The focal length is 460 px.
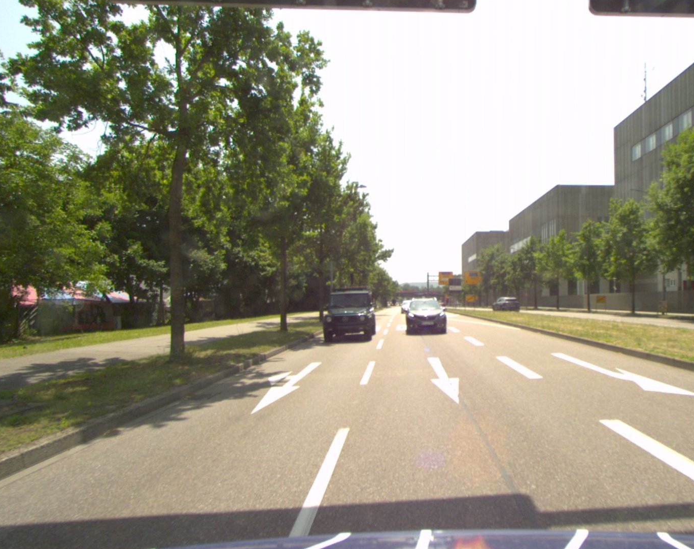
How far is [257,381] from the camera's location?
33.7 feet

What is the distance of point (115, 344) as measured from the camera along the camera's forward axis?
17258 millimetres

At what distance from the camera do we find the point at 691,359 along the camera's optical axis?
834 cm

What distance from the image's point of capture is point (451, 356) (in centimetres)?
1217

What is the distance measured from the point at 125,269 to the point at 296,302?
45218 millimetres

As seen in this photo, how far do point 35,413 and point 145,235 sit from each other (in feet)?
87.1

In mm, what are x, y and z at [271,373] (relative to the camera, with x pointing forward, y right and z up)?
(11266, -1640, -2341)

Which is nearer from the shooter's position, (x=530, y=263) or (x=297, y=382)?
(x=297, y=382)

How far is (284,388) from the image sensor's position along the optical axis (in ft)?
30.5

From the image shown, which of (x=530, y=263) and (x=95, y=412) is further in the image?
(x=530, y=263)

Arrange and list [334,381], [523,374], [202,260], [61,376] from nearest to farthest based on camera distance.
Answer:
[523,374] < [334,381] < [61,376] < [202,260]

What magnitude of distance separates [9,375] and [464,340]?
41.1ft

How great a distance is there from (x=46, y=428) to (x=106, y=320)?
27583 mm

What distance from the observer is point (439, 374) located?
31.2 ft

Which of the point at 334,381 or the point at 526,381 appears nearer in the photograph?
the point at 526,381

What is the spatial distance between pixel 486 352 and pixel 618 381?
5180mm

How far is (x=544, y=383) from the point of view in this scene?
26.0 feet

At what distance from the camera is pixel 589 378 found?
8.09 meters

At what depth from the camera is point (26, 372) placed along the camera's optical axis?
11.5 m

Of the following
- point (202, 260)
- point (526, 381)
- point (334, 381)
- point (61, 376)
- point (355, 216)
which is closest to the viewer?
point (526, 381)

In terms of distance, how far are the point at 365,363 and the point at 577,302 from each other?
65.8m

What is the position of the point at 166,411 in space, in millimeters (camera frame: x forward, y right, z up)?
(7711, -2713, -2153)

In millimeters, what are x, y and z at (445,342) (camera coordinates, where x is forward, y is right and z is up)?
(15892, 3581, -2429)
